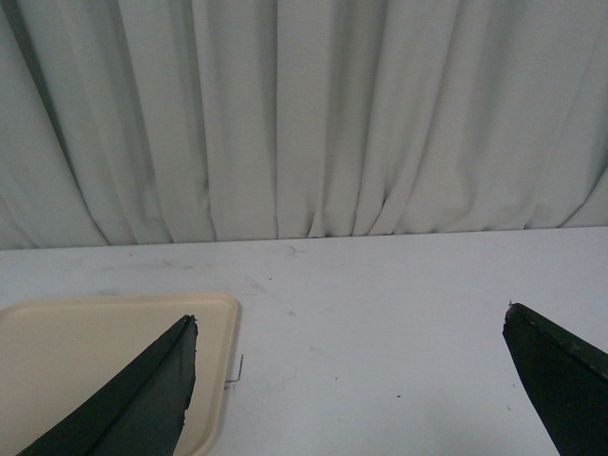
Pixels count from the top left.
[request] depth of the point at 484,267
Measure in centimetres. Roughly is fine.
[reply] 57cm.
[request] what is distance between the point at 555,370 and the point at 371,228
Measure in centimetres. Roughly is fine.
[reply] 56cm.
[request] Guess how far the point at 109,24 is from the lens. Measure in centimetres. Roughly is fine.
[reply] 43cm.
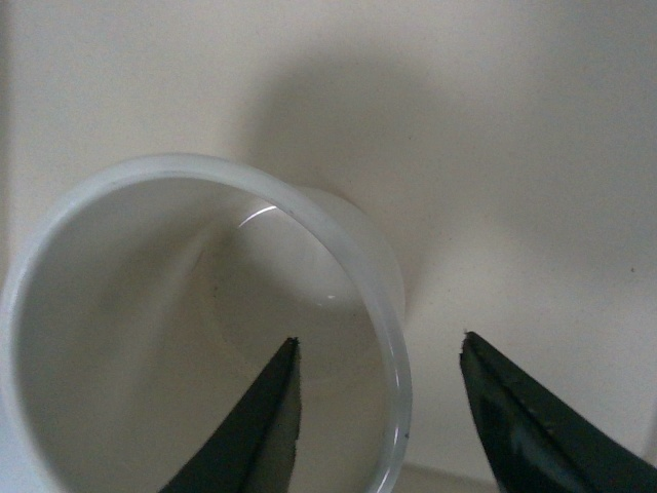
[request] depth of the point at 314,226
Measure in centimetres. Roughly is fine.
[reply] 8cm.
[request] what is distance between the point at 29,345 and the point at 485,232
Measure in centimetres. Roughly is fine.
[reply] 14cm.
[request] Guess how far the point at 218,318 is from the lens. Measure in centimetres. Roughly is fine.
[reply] 17cm.
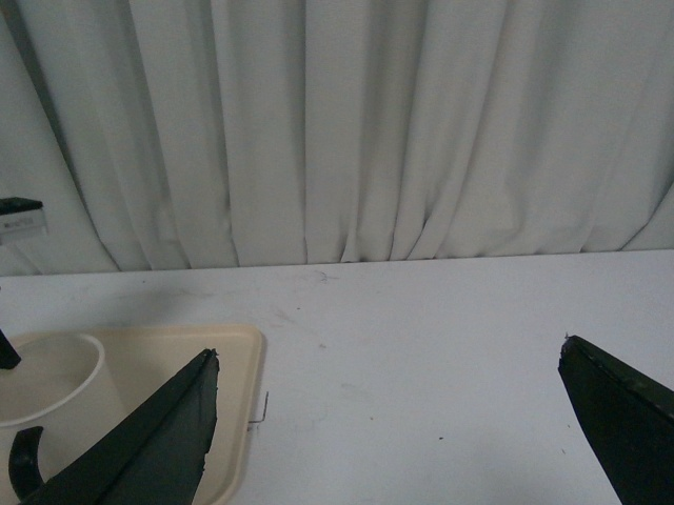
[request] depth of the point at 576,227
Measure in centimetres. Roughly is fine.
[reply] 61cm.
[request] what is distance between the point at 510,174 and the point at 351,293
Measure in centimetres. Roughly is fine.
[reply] 27cm.
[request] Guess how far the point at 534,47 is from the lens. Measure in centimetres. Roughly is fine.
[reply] 47cm.
